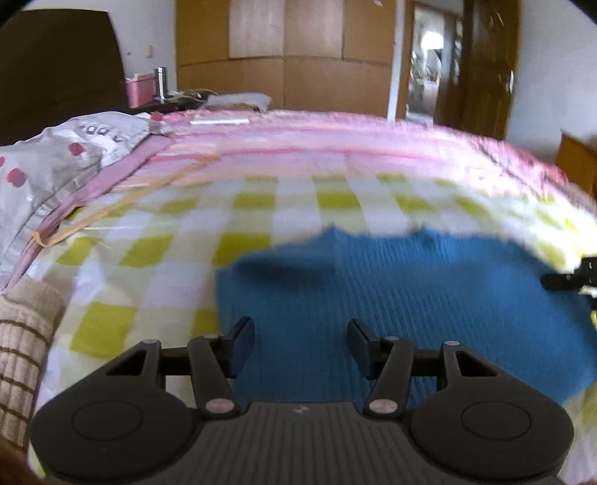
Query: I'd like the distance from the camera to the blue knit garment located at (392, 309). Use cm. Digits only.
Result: 21.5
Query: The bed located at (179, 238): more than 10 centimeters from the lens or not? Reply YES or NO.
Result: YES
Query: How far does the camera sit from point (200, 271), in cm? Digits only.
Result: 24.9
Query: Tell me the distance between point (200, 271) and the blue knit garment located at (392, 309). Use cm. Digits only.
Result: 17.4
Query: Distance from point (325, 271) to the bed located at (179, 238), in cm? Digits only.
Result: 16.9
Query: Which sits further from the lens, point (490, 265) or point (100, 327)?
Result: point (490, 265)
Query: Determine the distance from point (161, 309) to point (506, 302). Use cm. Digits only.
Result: 31.8
